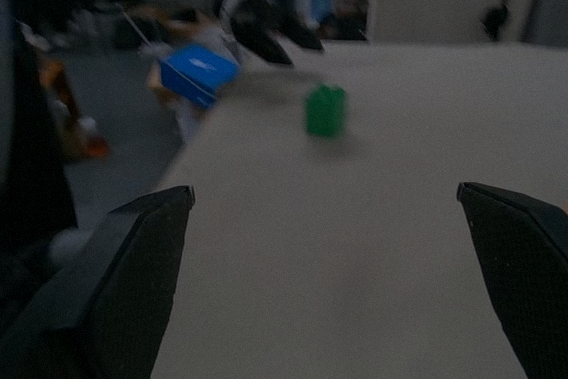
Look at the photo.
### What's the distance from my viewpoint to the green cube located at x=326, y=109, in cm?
35.2

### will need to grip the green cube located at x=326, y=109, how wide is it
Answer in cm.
3.9

